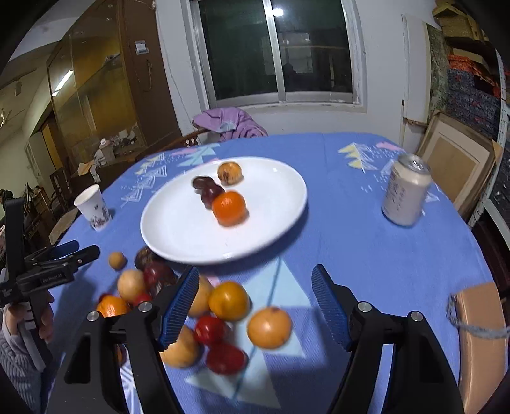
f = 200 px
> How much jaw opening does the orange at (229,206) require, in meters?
0.043 m
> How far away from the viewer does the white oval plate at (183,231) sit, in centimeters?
27.6 cm
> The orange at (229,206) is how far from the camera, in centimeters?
24.4 cm
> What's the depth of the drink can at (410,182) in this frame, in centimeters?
18.5 cm
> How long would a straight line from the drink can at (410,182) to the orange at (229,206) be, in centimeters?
23.3 cm
